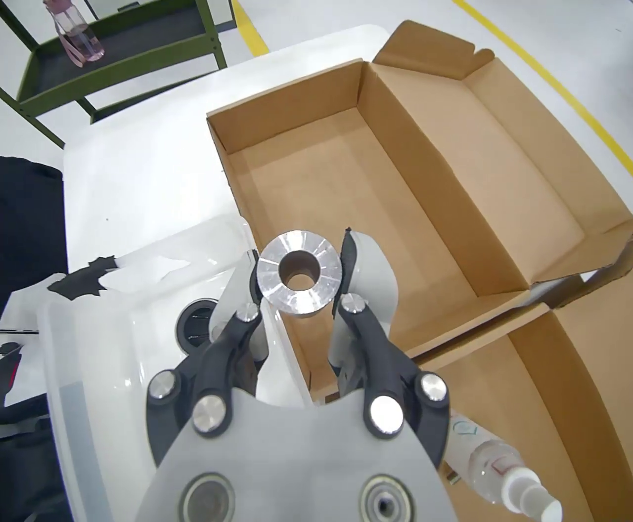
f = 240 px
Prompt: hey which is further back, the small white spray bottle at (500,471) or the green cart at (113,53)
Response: The green cart

